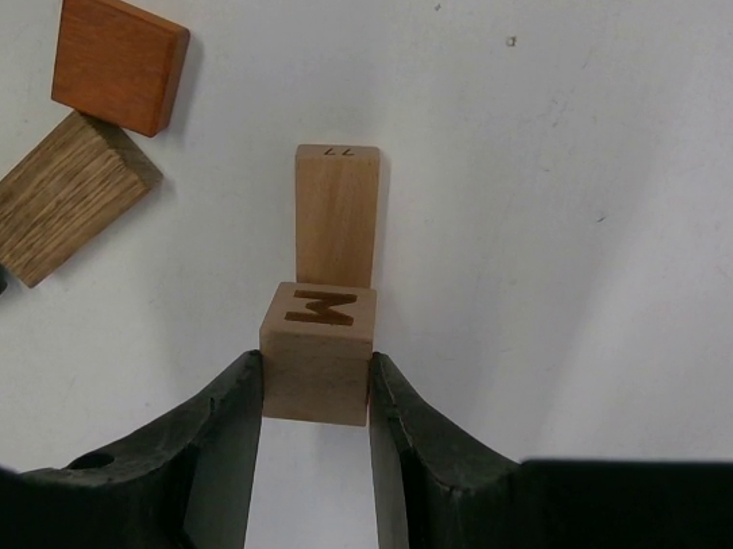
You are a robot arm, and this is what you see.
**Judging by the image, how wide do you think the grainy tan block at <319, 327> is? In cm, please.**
Width-wise, the grainy tan block at <319, 327> comes in at 2.9 centimeters.

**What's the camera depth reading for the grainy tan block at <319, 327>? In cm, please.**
The grainy tan block at <319, 327> sits 13.6 centimeters from the camera.

